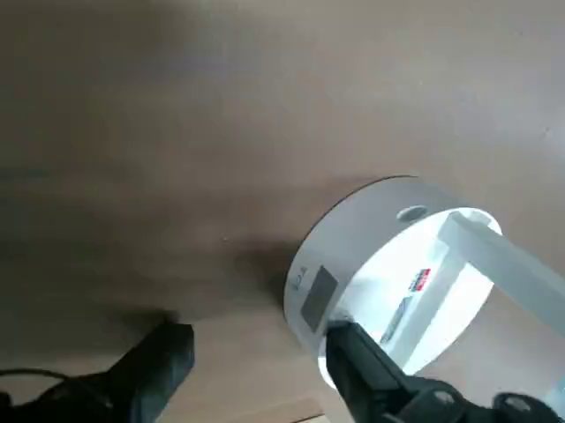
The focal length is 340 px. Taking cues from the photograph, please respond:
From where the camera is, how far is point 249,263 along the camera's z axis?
0.159 meters

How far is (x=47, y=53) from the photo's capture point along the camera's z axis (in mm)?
94

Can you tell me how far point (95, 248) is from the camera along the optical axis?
125 mm

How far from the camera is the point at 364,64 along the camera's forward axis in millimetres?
137

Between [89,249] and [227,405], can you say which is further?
[227,405]

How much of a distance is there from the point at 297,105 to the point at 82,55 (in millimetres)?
73

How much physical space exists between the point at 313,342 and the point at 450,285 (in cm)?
7.9

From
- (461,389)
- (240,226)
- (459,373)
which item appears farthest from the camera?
(461,389)

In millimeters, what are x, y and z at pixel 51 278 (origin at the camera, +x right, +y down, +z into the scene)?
(-85, 23, 123)

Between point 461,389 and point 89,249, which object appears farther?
point 461,389

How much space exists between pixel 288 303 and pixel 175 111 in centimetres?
10.6

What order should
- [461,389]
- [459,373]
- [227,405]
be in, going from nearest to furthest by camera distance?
1. [227,405]
2. [459,373]
3. [461,389]

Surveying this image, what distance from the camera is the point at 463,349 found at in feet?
1.035

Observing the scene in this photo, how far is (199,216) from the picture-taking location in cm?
13.7

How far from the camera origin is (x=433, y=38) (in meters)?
0.145

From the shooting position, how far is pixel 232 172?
0.440ft

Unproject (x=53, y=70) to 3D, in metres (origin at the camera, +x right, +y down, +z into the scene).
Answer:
(-0.066, -0.041, 0.096)

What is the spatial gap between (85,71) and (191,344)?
11.0cm

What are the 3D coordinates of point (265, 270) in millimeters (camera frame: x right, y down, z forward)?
(-10, 27, 165)

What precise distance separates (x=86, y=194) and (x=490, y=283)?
20.2cm

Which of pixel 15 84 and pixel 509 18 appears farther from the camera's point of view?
pixel 509 18

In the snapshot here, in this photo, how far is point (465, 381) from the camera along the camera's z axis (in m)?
0.357
